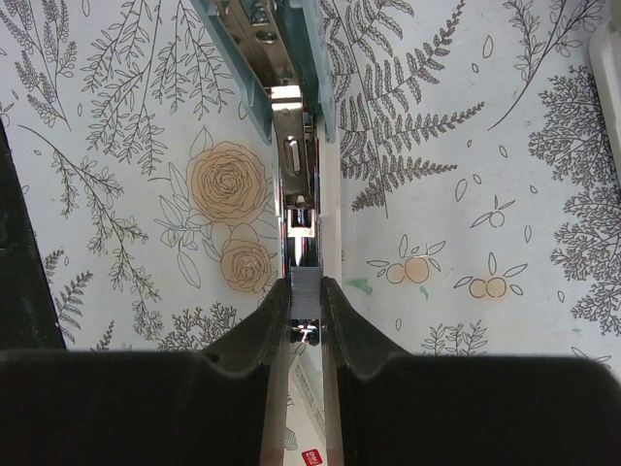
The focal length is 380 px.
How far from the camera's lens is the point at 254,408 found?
51mm

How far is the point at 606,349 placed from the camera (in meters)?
0.17

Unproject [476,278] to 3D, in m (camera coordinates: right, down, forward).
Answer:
(0.076, 0.019, 0.174)

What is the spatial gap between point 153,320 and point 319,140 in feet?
0.44

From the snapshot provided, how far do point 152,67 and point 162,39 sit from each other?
0.01m

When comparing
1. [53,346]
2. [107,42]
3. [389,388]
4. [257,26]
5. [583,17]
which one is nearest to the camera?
[389,388]

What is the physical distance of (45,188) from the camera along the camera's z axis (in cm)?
19.8

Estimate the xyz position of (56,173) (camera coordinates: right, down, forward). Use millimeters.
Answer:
(-132, -33, 195)

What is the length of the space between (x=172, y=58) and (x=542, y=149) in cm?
17.1

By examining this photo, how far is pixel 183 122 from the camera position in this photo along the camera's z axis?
0.18m

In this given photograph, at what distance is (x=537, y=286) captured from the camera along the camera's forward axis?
0.17 m

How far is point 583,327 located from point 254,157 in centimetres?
17.0

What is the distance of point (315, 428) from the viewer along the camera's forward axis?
18.0 cm

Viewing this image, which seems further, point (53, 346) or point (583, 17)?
point (53, 346)

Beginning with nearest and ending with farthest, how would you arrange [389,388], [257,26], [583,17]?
[389,388] < [257,26] < [583,17]

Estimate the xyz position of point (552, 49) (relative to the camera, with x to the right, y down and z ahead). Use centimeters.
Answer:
(9.9, -7.7, 15.4)

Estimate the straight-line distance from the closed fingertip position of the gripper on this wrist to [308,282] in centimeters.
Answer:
0.3

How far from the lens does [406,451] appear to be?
34 millimetres

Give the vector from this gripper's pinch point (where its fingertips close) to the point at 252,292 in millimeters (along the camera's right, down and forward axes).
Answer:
(-28, 9, 42)

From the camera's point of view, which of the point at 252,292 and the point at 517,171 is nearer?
the point at 517,171

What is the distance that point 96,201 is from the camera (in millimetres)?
195

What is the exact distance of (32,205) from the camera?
7.90 inches

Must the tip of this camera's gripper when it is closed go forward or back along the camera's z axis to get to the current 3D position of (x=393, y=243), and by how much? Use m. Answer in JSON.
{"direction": "forward", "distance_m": 0.028}

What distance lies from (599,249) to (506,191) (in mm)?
48

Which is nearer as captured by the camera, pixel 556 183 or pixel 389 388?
pixel 389 388

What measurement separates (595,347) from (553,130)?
10.0cm

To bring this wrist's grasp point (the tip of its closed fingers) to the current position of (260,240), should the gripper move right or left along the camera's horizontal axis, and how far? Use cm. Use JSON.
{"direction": "left", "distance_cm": 2.3}
